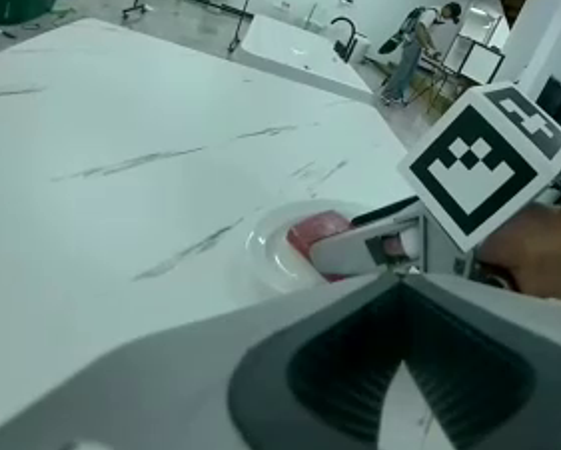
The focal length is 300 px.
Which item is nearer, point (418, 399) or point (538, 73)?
point (418, 399)

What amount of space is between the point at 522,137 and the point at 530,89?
4002 millimetres

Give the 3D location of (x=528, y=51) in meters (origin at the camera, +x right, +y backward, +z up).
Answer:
(3.179, -2.570, 2.159)

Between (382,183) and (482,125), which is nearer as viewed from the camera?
(482,125)

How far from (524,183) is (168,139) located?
0.372 meters

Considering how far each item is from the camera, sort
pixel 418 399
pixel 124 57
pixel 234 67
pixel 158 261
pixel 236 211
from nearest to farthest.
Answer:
pixel 418 399, pixel 158 261, pixel 236 211, pixel 124 57, pixel 234 67

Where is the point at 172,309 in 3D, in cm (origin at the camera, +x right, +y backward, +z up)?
(-7.7, -23.3, -6.1)

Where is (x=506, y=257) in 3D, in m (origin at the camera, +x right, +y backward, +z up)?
(0.135, -0.159, -0.030)

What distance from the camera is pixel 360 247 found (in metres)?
0.213

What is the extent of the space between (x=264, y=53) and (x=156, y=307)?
152.5 centimetres

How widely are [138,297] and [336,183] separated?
0.272 m

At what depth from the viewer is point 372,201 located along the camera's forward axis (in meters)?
0.399

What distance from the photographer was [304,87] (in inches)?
26.60

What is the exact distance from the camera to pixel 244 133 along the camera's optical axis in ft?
1.434

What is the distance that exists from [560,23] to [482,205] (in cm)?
420.9

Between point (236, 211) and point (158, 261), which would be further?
point (236, 211)

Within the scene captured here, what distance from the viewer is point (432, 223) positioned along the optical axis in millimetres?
166

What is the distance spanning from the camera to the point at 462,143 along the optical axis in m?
0.131

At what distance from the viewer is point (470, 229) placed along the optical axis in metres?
0.139

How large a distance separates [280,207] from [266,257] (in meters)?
0.064

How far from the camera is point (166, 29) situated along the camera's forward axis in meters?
3.106

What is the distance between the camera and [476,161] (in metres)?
0.128

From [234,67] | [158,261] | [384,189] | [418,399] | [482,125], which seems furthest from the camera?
[234,67]
